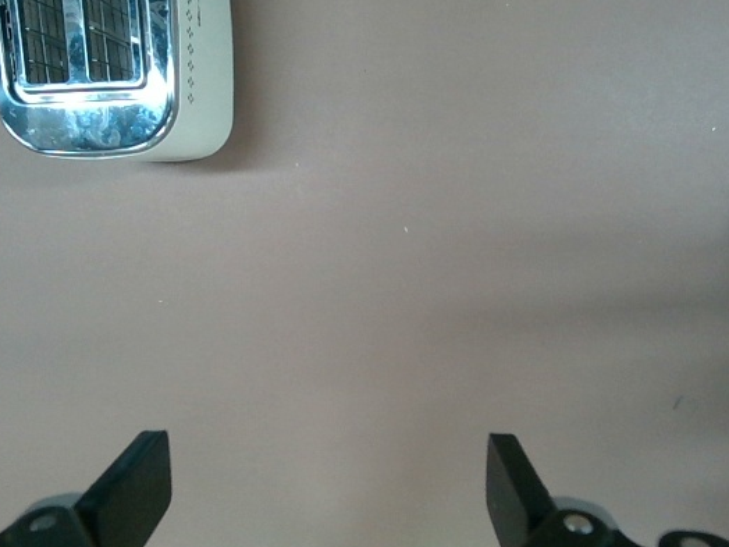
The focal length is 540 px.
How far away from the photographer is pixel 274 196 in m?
0.60

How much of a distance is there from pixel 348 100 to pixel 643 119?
0.31 metres

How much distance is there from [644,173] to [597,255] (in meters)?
0.10

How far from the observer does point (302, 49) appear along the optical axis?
0.57m

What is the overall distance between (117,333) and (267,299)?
187mm

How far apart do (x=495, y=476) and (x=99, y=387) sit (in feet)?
2.05

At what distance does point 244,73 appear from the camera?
0.57 m

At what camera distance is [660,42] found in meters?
0.55

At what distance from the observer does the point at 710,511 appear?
63.9cm

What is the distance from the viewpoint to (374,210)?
59.5 cm

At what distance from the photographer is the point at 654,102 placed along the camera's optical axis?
1.836ft

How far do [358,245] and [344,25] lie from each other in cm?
23.4

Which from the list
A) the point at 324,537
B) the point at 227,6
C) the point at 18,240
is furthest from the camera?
the point at 324,537

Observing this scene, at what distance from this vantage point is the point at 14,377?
653 millimetres

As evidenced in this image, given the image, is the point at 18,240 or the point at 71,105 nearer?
the point at 71,105

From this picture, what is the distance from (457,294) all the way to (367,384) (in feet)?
0.48

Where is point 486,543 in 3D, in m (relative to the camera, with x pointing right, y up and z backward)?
(0.148, -0.329, -0.660)

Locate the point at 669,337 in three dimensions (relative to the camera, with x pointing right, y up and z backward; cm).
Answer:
(34.2, -7.2, -60.4)

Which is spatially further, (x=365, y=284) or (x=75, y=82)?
(x=365, y=284)

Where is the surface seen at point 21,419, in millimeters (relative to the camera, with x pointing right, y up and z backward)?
(-424, -181, -662)

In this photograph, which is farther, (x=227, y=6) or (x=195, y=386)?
(x=195, y=386)

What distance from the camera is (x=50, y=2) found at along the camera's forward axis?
43.7cm

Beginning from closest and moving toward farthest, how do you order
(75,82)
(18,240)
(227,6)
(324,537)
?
(75,82), (227,6), (18,240), (324,537)
